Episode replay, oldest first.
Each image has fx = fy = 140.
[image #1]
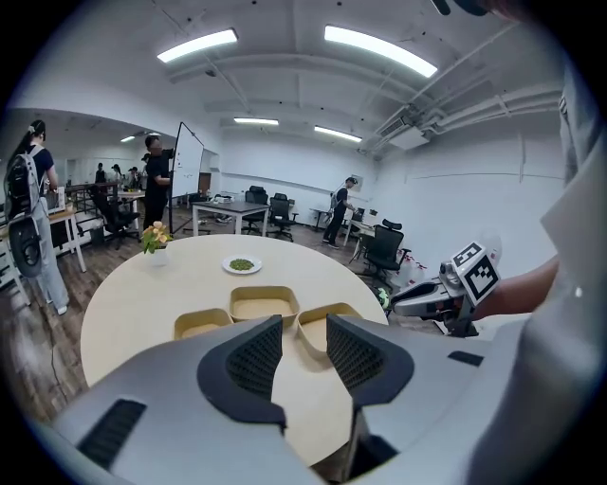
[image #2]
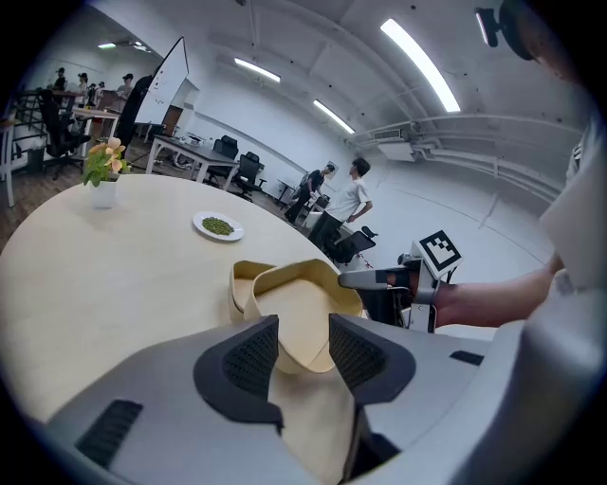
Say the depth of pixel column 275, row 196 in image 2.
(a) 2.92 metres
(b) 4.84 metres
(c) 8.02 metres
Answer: b
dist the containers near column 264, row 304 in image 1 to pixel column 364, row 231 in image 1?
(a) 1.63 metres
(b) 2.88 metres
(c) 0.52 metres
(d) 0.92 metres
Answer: b
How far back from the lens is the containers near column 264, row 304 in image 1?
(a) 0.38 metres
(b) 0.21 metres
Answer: a
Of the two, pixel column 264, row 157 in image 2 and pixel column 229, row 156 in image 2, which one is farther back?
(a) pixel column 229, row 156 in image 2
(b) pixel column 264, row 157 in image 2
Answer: b
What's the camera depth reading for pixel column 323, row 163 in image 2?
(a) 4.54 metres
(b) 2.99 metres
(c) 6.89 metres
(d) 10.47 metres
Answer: a
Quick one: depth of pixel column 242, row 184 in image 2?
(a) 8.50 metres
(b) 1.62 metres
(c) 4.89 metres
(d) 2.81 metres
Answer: d
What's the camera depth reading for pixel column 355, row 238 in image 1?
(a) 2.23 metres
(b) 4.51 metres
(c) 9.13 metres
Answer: b
